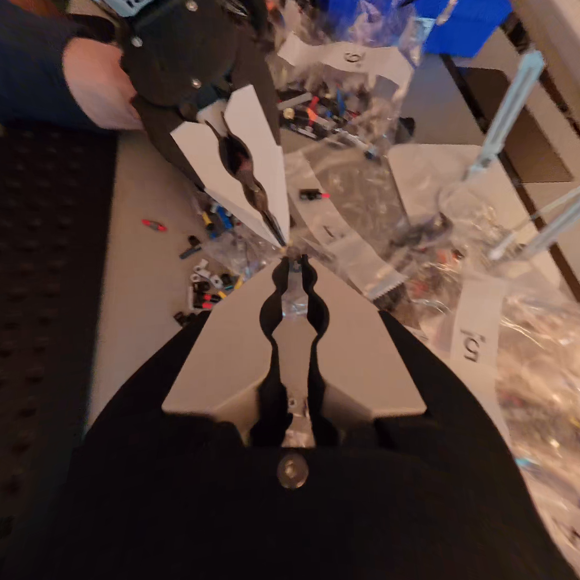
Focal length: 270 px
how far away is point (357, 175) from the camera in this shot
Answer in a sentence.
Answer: It's about 32.7 centimetres away.
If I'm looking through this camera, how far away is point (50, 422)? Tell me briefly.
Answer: About 19.1 centimetres.
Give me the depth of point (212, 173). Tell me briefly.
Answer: Roughly 17.9 centimetres.
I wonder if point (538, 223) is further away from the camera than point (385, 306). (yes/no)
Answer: Yes
